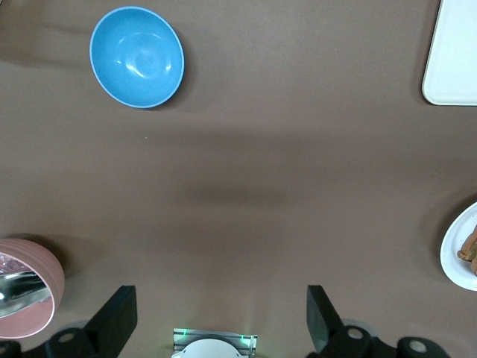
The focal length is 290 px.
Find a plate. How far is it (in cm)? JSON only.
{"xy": [456, 268], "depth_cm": 57.1}
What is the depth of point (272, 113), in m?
0.486
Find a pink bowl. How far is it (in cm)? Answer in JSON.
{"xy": [28, 321], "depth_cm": 56.5}
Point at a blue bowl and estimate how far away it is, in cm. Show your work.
Position in the image: (136, 54)
Endpoints: (99, 82), (174, 32)
Apparent size = √((174 - 99)² + (82 - 32)²) = 90 px
Actual size ≈ 13.3 cm
Depth = focal length · actual size / apparent size = 290 · 13.3 / 90 = 42.9 cm
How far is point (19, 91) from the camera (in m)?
0.476
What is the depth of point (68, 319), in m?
0.652
